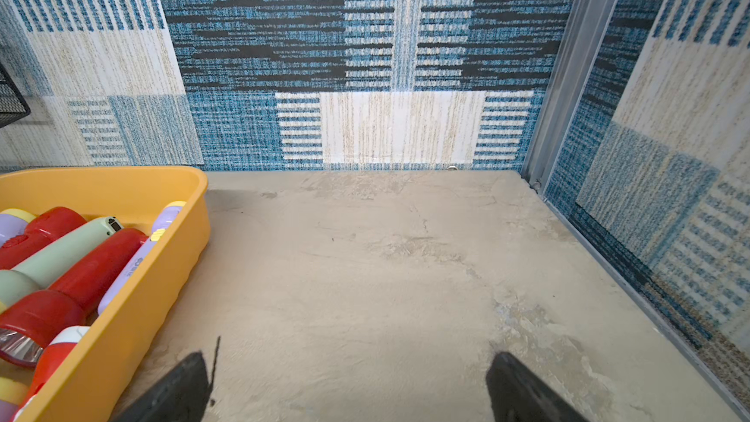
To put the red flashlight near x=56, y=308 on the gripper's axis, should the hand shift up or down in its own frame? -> down
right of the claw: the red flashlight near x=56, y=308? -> no
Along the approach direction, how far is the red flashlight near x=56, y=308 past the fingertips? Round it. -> 10 cm
